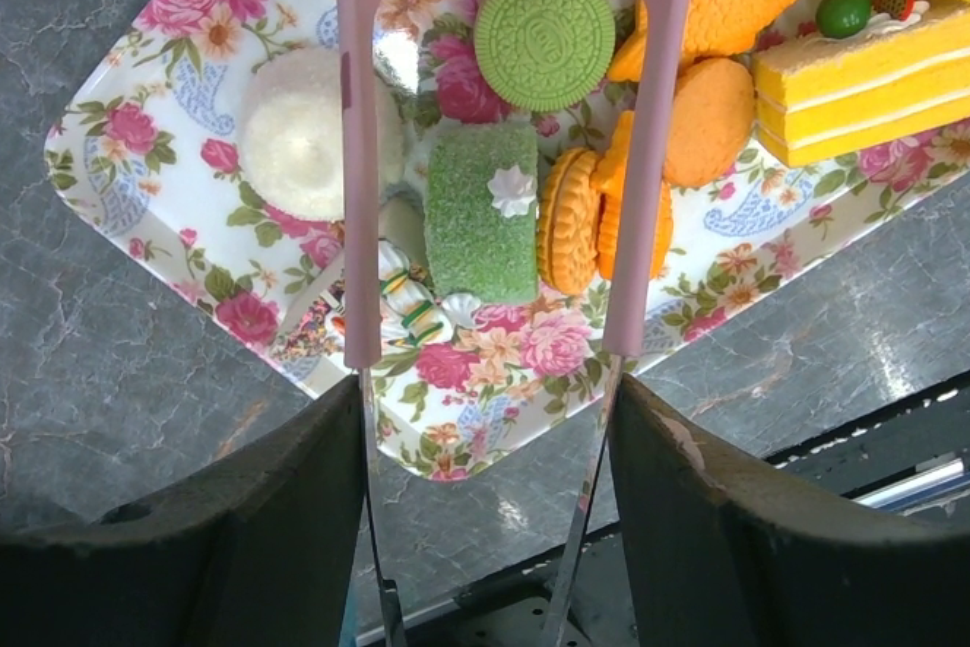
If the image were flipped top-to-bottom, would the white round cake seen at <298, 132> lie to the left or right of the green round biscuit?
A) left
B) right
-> A
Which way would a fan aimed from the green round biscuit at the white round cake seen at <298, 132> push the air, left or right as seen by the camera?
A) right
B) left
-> B
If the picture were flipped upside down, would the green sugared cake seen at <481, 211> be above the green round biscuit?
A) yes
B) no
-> A
